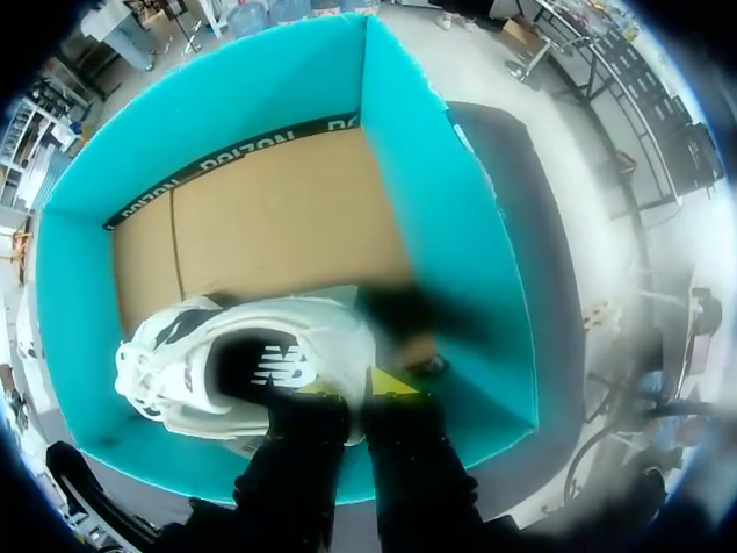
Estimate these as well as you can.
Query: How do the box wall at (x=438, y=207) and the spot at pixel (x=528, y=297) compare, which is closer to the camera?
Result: box wall at (x=438, y=207)
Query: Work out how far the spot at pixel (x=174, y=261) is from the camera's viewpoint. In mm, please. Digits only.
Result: 223
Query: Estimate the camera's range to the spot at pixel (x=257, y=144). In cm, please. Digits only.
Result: 22.4
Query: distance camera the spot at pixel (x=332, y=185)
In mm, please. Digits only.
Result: 242
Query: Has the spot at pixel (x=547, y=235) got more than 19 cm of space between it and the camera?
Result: yes
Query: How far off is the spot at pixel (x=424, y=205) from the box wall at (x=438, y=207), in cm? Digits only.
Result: 2.2
